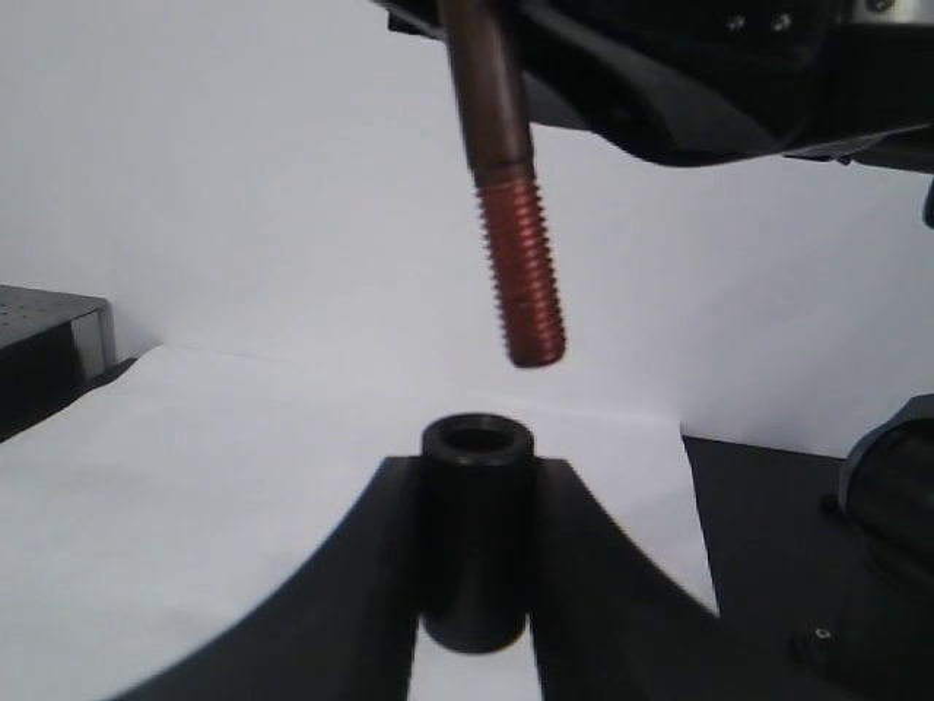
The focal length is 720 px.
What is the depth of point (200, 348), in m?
0.787
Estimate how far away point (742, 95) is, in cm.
11.5
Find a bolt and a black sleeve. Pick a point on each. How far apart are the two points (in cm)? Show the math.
Bolt: pixel (514, 232), depth ≈ 10.7 cm
Black sleeve: pixel (475, 548), depth ≈ 10.4 cm
Difference across the image ≈ 4.6 cm
Depth difference = 10.7 − 10.4 = 0.3 cm
Distance = √(difference across the image² + depth difference²) = √(4.6² + 0.3²) = 4.6 cm
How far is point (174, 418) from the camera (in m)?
0.658
